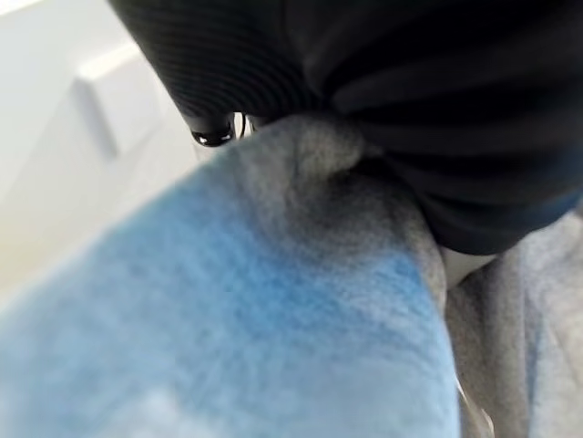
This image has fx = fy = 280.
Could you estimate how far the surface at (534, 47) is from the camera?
1.6 in
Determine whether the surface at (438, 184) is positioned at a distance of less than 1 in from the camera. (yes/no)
no
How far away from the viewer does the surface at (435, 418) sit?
2.7 in
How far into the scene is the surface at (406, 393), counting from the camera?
2.7 in
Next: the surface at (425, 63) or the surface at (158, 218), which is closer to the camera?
the surface at (425, 63)
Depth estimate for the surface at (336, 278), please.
3.2 in
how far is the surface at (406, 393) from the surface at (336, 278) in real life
1.3 in
